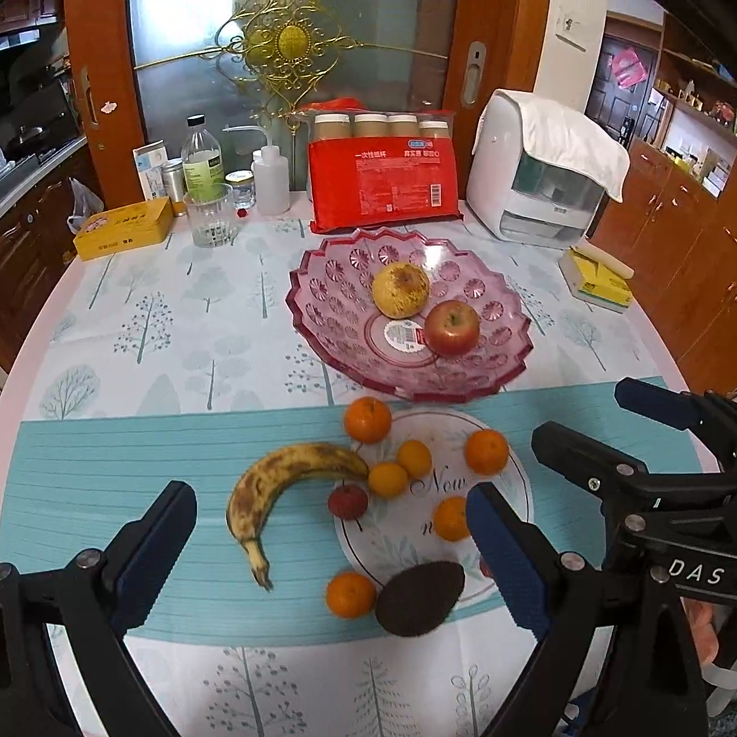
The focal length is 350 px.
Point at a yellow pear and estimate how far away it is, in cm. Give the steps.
Location: (401, 289)
Endpoints: (396, 261), (406, 318)
Size in pixels = √((406 - 396)² + (318 - 261)²) = 58 px
Actual size ≈ 6.9 cm
Distance from the camera = focal length · actual size / size in pixels = 350 · 6.9 / 58 = 41.6 cm
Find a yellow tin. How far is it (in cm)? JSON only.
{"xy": [124, 228], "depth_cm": 50.0}
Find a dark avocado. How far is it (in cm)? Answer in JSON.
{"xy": [420, 597], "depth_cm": 21.9}
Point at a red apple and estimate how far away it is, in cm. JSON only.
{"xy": [452, 328], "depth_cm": 35.6}
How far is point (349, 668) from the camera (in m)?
0.225
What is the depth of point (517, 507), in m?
0.306
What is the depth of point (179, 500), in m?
0.099
